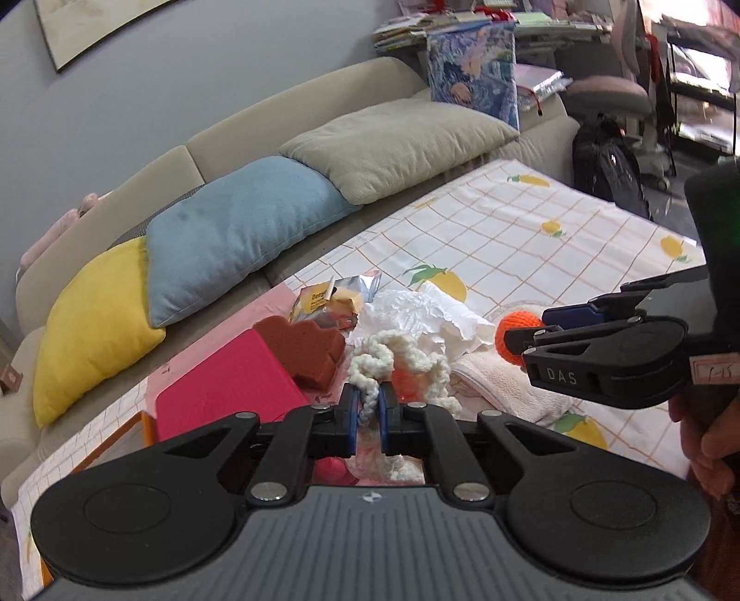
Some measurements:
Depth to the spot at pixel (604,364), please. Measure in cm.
11.4
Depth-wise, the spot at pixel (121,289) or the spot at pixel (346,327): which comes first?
spot at pixel (346,327)
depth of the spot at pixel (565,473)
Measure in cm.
6.0
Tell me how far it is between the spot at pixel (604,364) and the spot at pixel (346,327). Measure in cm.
32.1
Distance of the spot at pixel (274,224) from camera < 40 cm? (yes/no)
no
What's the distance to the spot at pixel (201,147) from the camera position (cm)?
101.9
